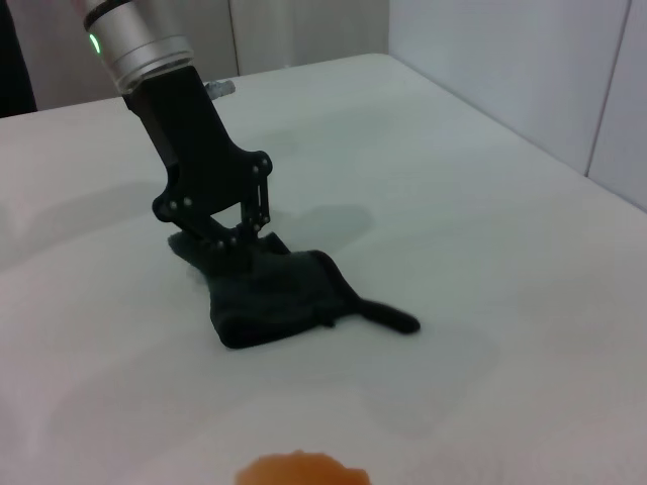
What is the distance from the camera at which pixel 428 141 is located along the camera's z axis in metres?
0.63

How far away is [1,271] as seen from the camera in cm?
46.8

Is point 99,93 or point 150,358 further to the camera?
point 99,93

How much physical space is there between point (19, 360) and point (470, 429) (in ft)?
0.93

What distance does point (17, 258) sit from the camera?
48.1 centimetres

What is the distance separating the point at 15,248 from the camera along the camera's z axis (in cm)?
49.1

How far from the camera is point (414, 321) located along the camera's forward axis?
0.41m

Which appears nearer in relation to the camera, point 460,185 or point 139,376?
point 139,376

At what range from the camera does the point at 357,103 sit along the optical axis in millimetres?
705

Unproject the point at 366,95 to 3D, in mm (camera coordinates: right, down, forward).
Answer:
(43, -176, 723)

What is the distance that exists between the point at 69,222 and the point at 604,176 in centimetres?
46.3

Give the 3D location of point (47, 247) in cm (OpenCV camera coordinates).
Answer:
(-22.5, 0.2, 49.2)

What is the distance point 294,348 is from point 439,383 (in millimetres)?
94

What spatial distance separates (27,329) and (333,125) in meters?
0.37

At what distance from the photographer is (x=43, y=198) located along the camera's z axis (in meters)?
0.55

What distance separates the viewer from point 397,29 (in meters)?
0.79

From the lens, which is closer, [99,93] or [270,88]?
[270,88]

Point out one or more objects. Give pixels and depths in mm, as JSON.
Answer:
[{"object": "rag", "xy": [284, 295], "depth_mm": 414}]
